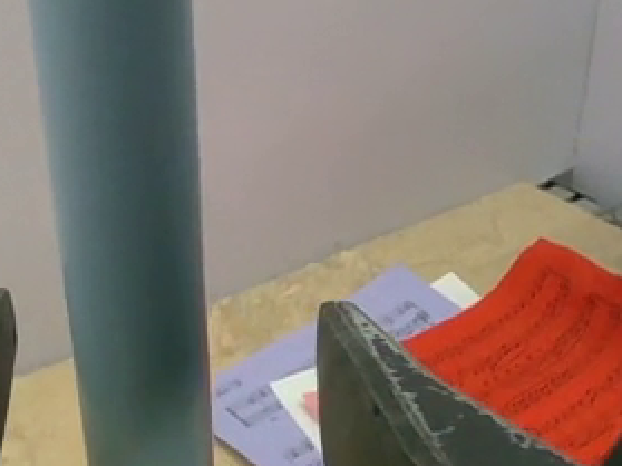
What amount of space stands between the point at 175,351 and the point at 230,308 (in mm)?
576

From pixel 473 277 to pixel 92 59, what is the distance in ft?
2.140

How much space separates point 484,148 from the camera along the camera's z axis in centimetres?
82.5

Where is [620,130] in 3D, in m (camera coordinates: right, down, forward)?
(0.266, -0.091, 0.862)

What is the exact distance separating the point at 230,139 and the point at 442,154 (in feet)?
0.698

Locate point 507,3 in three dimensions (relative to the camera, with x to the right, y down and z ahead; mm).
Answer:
(154, -183, 770)

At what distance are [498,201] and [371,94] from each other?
0.178m

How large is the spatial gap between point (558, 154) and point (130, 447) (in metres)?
0.801

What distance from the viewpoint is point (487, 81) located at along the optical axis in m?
0.793

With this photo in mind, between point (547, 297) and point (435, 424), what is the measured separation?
23.41 inches

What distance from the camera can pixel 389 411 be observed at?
10.0 centimetres

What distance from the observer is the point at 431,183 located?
0.803m

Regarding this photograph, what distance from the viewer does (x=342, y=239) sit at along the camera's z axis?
2.513 ft

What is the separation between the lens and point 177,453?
5.50 inches

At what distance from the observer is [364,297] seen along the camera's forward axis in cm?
69.8

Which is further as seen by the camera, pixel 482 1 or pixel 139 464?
pixel 482 1

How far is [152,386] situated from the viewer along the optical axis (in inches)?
5.18

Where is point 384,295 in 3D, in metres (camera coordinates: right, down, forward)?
(0.050, 0.043, 0.703)

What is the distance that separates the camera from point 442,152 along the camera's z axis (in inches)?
31.31
